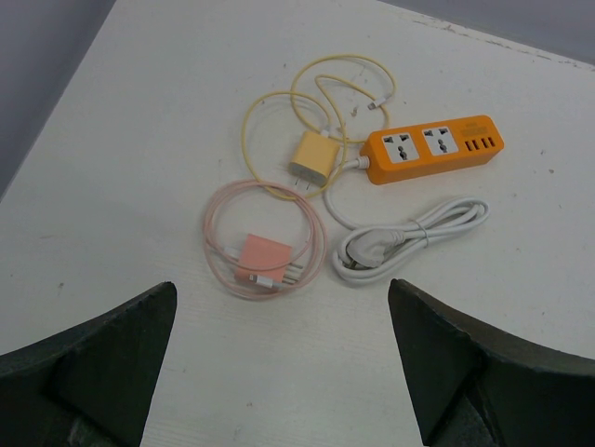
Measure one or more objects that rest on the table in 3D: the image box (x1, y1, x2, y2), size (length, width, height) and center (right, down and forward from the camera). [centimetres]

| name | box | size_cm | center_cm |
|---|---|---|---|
| yellow charger | [288, 130, 340, 187] | [4.6, 4.1, 2.7] | [1.7, -6.4, 37.7] |
| orange power strip | [361, 115, 504, 184] | [16.0, 5.3, 3.1] | [14.7, -7.9, 40.1] |

